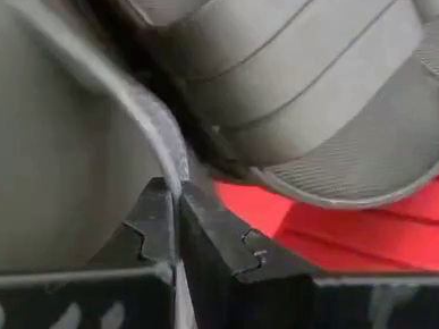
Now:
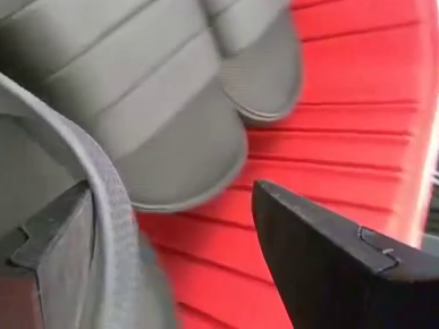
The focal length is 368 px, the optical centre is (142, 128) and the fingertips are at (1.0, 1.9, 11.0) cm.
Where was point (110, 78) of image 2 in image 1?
[296, 67]
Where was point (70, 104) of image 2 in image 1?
[245, 104]
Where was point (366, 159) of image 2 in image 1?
out of view
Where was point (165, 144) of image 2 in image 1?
[355, 132]
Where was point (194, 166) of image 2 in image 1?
[393, 155]
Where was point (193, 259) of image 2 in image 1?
[385, 260]
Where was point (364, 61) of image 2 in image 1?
out of view
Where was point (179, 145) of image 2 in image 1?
[373, 132]
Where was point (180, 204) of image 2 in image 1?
[379, 199]
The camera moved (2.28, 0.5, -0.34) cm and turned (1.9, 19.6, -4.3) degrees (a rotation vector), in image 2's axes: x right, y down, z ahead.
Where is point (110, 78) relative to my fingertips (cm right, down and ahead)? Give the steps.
Same point in image 1: (296, 67)
Lens distortion: small
Corrected for the turn = (296, 67) rotated by (-1.9, -19.6, 4.3) degrees = (165, 90)
Shift in x = 165 − 110 = 55 px
Pixels from centre = 165 − 142 = 23 px
Depth = (focal length × move right − pixels from centre × move ahead) ÷ shift = (368 × 2.28 − 23 × (-0.34)) ÷ 55 = (839.04 − (-7.82)) ÷ 55 = 846.86 ÷ 55 = 15.4 cm
Right of the camera = (x − centre x) × depth ÷ focal length = (110 − 142) × 15.4 ÷ 368 = -1.3 cm
Down from the camera = (y − centre y) × depth ÷ focal length = (78 − 128) × 15.4 ÷ 368 = -2.1 cm
Offset = (right, down, depth) − fingertips = (-1.3, -2.1, 15.4) − (1.0, 1.9, 11.0) = (-2.3, -4.0, 4.4) cm
Between the fingers? no
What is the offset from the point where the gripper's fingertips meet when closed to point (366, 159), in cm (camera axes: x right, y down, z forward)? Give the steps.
Same point in image 1: out of view, so can't triangulate
Estimated depth ≈ 23.7 cm
Right of the camera ≈ 14.6 cm
Down from the camera ≈ 2.0 cm
Offset = (right, down, depth) − fingertips = (14.6, 2.0, 23.7) − (1.0, 1.9, 11.0) = (13.6, 0.1, 12.7) cm
Between the fingers? no
